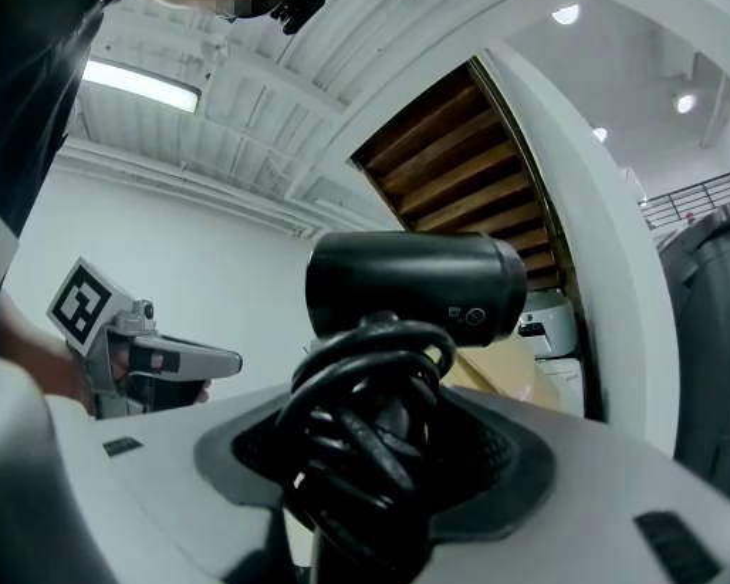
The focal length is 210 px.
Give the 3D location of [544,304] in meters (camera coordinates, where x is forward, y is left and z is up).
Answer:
(1.073, -1.098, -0.090)

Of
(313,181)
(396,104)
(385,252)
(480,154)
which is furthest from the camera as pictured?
(313,181)

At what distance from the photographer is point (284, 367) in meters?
2.381

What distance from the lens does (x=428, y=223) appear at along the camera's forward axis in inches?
78.86

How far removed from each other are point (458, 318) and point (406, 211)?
6.753 ft

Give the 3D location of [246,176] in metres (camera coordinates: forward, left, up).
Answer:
(2.126, 1.386, 1.311)

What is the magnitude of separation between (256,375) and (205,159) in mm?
2418

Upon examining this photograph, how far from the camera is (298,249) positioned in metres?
2.801

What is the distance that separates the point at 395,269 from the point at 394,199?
2.117 metres

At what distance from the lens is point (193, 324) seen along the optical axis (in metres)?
1.857

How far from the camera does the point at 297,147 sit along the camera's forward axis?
1799mm

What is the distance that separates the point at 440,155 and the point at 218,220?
2.434 metres

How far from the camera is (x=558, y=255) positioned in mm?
1521

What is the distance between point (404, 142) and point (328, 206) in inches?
42.72

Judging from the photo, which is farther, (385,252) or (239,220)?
(239,220)

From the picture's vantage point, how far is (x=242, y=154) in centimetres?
180.8

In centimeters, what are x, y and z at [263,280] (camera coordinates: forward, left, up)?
(242.2, 120.4, 12.7)

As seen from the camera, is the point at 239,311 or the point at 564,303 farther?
the point at 239,311

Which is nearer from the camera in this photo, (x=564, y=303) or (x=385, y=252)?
(x=385, y=252)

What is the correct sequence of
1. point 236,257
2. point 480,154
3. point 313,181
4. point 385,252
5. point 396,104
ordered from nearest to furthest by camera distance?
1. point 385,252
2. point 396,104
3. point 480,154
4. point 313,181
5. point 236,257

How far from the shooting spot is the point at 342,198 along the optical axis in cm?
237.9

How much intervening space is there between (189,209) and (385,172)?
7.175ft

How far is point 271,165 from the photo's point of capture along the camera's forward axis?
2000mm
